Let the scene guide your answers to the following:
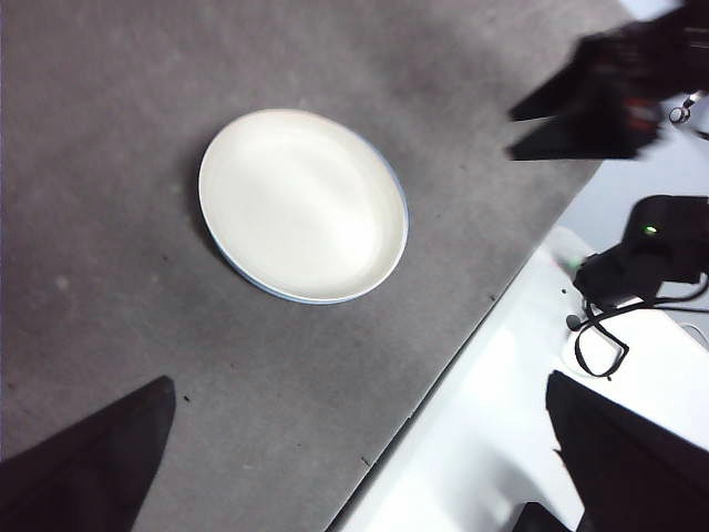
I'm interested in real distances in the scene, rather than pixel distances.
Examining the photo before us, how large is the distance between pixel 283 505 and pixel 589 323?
37.5 centimetres

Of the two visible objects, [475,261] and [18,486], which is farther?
[475,261]

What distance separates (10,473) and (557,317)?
551mm

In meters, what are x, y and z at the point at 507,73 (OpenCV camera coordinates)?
(0.197, -0.262, 0.687)

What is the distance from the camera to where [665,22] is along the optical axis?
0.32 m

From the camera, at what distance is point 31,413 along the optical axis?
0.37 m

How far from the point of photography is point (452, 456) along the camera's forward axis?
463 mm

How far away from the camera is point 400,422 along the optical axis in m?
0.46

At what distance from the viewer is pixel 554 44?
29.30 inches

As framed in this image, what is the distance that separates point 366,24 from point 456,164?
0.21 m

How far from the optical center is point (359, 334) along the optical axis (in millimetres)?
478

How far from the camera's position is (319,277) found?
0.48 m

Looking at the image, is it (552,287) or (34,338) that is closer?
(34,338)

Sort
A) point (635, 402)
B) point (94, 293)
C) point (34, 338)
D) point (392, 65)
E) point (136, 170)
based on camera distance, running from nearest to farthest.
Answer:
point (34, 338) → point (94, 293) → point (136, 170) → point (635, 402) → point (392, 65)

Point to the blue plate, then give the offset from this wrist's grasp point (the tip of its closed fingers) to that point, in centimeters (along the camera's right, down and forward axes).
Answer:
(248, 276), offset (-10.1, -2.1, 31.9)

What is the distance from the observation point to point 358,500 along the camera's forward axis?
1.392 feet

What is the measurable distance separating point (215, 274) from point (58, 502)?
1.242 feet

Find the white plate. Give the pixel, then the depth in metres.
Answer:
(301, 205), 0.501 metres

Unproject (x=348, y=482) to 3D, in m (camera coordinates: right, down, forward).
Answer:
(-0.012, 0.182, 0.425)
